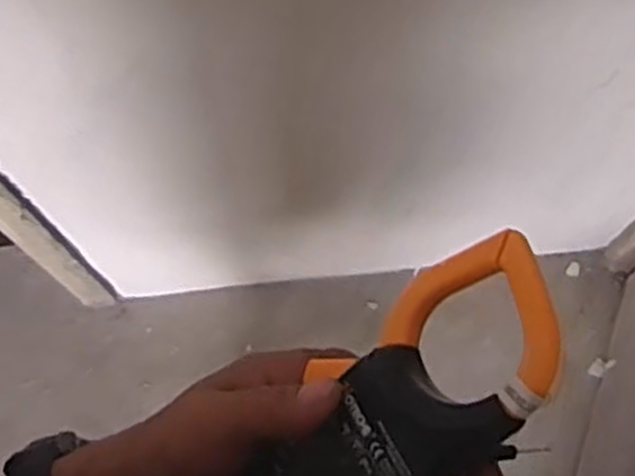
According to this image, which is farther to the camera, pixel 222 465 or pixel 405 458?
pixel 222 465

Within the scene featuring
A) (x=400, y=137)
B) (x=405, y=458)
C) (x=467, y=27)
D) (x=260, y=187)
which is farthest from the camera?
(x=260, y=187)

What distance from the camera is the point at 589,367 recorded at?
1.589m

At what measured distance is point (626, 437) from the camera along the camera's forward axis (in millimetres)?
1245

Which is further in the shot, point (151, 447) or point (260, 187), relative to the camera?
point (260, 187)

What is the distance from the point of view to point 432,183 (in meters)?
1.220

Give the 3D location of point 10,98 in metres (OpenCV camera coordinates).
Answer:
(-0.319, -0.144, 0.912)

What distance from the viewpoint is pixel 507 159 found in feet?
3.785

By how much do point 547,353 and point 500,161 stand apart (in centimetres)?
84.4

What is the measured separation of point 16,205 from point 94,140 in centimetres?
18.7

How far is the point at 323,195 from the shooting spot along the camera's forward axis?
1.246 m

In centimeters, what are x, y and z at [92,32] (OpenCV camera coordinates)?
(-21.0, -19.2, 82.1)

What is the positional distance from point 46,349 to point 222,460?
4.494 feet

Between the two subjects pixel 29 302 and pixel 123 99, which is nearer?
pixel 123 99

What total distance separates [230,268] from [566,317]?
65.6 cm

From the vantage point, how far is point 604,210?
142.1 centimetres

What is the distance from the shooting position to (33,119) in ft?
3.125

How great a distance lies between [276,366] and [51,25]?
1.675 feet

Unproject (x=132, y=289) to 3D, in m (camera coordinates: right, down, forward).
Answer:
(-0.348, 0.099, 1.618)

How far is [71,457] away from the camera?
1.420 feet

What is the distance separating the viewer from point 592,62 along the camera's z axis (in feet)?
3.032

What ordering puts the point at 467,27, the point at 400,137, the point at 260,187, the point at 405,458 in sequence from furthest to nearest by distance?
the point at 260,187, the point at 400,137, the point at 467,27, the point at 405,458

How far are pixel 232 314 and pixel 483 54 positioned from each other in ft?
2.877
